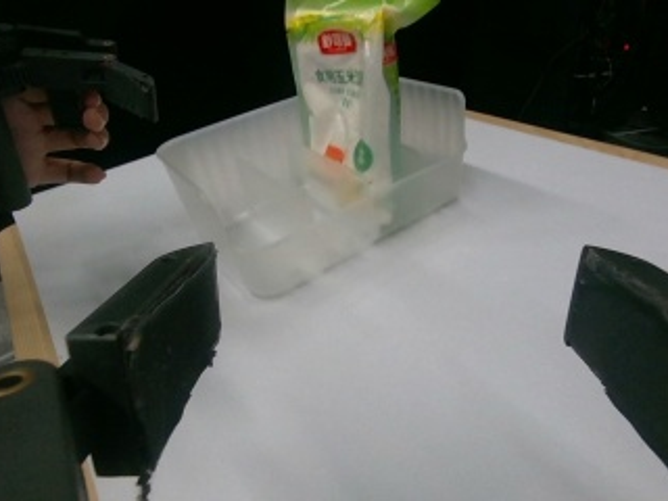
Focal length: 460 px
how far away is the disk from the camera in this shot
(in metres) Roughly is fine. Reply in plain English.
I can't spot any disk.
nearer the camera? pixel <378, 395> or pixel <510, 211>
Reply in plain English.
Pixel <378, 395> is closest.
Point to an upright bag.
<345, 94>
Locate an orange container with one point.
This photo doesn't show any orange container.
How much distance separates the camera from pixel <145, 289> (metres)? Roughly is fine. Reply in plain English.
Roughly 0.08 metres.
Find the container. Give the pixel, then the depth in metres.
<251, 197>, 0.43 metres
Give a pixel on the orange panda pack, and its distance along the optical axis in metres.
I can't see the orange panda pack here.
